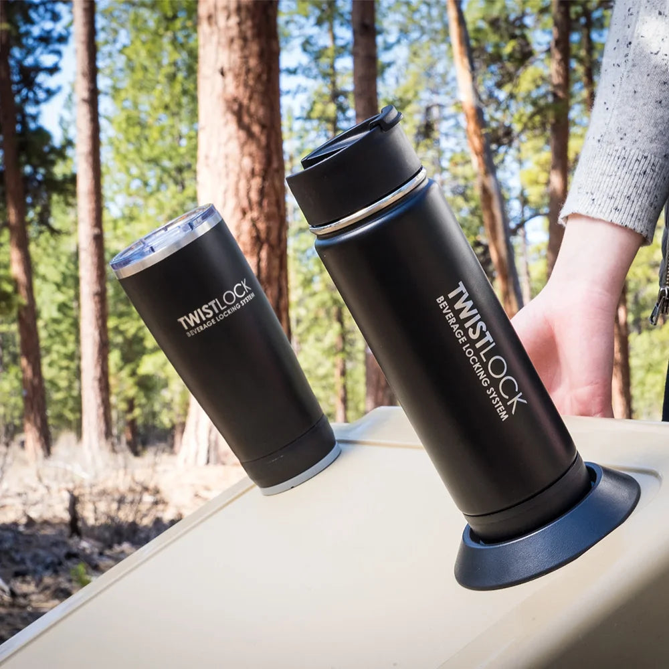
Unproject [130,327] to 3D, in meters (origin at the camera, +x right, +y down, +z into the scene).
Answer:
(-5.09, -0.18, 19.48)

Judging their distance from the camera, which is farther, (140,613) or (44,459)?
(44,459)

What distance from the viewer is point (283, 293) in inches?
166

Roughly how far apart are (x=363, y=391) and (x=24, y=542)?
24.6 metres

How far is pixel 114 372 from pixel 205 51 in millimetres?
18036

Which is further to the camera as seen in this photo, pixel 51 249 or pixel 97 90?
pixel 51 249

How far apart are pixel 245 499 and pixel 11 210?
44.1 feet

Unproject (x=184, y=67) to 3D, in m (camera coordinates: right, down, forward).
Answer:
(-2.73, -4.89, 14.26)

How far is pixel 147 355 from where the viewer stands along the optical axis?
59.3 feet

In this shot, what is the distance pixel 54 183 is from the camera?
47.7 ft

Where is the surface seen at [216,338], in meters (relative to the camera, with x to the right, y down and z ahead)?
(-0.15, 0.01, 1.00)

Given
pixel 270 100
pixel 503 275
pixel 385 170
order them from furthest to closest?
pixel 503 275, pixel 270 100, pixel 385 170

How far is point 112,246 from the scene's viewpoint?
60.0ft

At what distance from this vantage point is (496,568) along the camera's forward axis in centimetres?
65

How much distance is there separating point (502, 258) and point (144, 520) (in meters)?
5.81

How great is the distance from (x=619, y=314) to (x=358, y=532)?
12573mm

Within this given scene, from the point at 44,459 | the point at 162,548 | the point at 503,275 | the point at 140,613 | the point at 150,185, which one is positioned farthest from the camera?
the point at 150,185

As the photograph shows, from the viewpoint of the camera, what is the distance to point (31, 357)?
1299 centimetres

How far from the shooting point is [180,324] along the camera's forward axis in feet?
3.21

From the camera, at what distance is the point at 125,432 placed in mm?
22875

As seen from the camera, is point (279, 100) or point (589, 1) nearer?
point (279, 100)

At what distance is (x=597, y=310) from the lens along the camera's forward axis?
1064mm

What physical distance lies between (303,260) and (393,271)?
1731 centimetres
